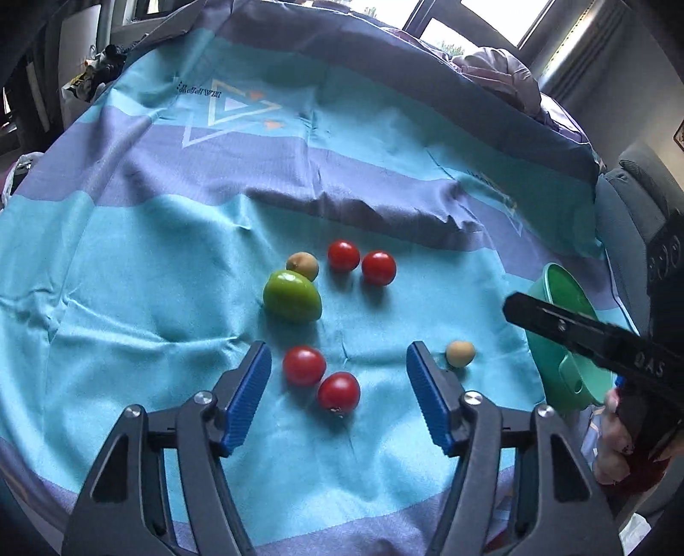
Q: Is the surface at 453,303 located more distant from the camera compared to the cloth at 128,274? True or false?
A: True
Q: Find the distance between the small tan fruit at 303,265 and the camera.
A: 20 centimeters
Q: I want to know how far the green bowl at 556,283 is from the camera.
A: 29 centimeters
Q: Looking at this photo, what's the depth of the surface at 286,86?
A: 37 centimeters
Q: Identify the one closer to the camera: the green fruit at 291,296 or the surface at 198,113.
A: The green fruit at 291,296
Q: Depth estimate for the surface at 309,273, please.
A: 20 centimeters
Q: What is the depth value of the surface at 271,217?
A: 21 centimeters
